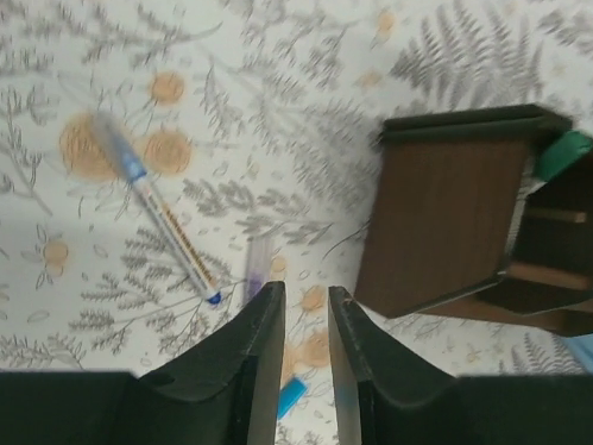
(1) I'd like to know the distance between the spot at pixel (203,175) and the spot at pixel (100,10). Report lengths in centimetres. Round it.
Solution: 11 cm.
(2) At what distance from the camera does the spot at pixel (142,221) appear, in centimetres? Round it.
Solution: 29 cm.
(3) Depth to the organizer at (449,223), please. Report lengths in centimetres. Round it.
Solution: 27 cm.
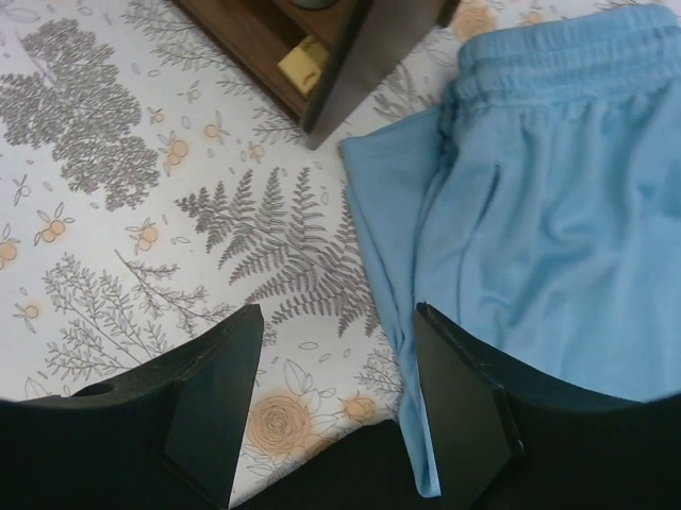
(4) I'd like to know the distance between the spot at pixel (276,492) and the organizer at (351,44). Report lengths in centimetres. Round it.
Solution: 27 cm.
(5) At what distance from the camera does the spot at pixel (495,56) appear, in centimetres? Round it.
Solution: 23 cm.
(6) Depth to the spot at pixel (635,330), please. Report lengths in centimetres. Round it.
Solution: 27 cm.
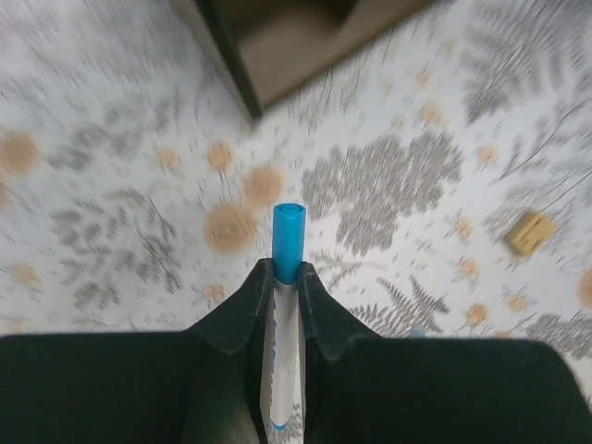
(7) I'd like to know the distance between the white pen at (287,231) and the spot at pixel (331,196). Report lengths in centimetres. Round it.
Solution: 15 cm.
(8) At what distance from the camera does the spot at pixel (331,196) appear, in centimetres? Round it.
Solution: 28 cm.
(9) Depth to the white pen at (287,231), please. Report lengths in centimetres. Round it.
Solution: 13 cm.
